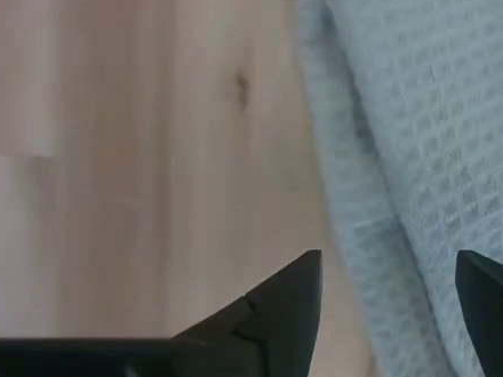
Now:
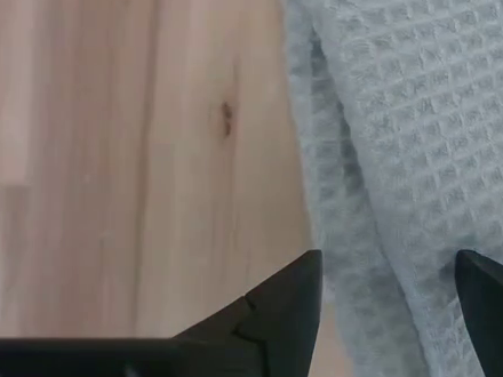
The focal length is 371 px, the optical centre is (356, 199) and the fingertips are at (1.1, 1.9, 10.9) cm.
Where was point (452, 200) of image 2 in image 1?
[453, 162]
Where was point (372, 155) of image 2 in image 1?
[380, 122]
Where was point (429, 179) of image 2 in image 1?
[432, 141]
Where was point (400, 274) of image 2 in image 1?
[411, 234]
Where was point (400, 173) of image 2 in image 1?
[409, 136]
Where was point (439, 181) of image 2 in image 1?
[441, 141]
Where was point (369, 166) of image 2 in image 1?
[378, 132]
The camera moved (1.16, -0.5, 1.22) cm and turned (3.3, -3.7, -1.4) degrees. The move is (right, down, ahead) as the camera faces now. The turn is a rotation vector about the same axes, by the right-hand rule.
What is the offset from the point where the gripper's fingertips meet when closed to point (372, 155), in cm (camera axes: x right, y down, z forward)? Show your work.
In image 1: (380, 122)
Lens distortion: small
With the camera's turn undone = (380, 122) rotated by (-3.3, 3.7, 1.4) degrees = (405, 145)
Parallax in x = 405 - 372 = 33 px
Pixels from centre = 405 - 356 = 49 px
Depth = (focal length × move right - pixels from centre × move ahead) / parallax = (371 × 1.16 - 49 × 1.22) / 33 = (430.36 - 59.78) / 33 = 370.58 / 33 = 11.2 cm
Right of the camera = (x - centre x) × depth / focal length = (372 - 356) × 11.2 / 371 = 0.5 cm
Down from the camera = (y - centre y) × depth / focal length = (155 - 199) × 11.2 / 371 = -1.3 cm
From the fingertips = (right, down, depth) - fingertips = (0.5, -1.3, 11.2) - (1.1, 1.9, 10.9) = (-0.6, -3.2, 0.3) cm
Is that point where the fingertips would close? no
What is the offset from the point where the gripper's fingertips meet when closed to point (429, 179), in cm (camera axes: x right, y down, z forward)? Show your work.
In image 1: (432, 141)
Lens distortion: small
With the camera's turn undone = (432, 141) rotated by (-3.3, 3.7, 1.4) degrees = (458, 164)
Parallax in x = 458 - 429 = 29 px
Pixels from centre = 458 - 356 = 102 px
Depth = (focal length × move right - pixels from centre × move ahead) / parallax = (371 × 1.16 - 102 × 1.22) / 29 = (430.36 - 124.44) / 29 = 305.92 / 29 = 10.5 cm
Right of the camera = (x - centre x) × depth / focal length = (429 - 356) × 10.5 / 371 = 2.1 cm
Down from the camera = (y - centre y) × depth / focal length = (179 - 199) × 10.5 / 371 = -0.6 cm
From the fingertips = (right, down, depth) - fingertips = (2.1, -0.6, 10.5) - (1.1, 1.9, 10.9) = (1.0, -2.5, -0.4) cm
Is that point where the fingertips would close? no
